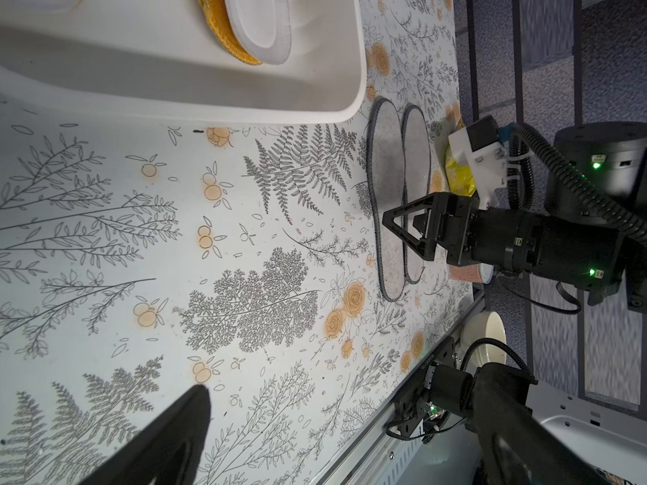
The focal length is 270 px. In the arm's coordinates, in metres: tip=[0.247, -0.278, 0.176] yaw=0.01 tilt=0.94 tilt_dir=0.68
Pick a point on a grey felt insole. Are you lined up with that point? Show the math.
Grey felt insole: pixel (384, 133)
Spot straight below the gripper: (185, 323)
Error right in the picture ≈ 0.239 m
Error up in the picture ≈ 0.203 m
Picture right, in the arm's axes = (cos(yaw), sin(yaw)) = (cos(0.01), sin(0.01)) = (1.000, 0.010)
Picture up, in the arm's axes = (-sin(yaw), cos(yaw)) = (-0.010, 1.000)
Move = error right × picture right + error up × picture up = 0.239 × (1.000, 0.010) + 0.203 × (-0.010, 1.000) = (0.237, 0.205) m
Target = tip + move = (0.247, -0.278) + (0.237, 0.205) = (0.484, -0.073) m
Distance to move = √(0.237² + 0.205²) = 0.313 m
Lined up (within 0.02 m)? 0.313 ≥ 0.02, so no
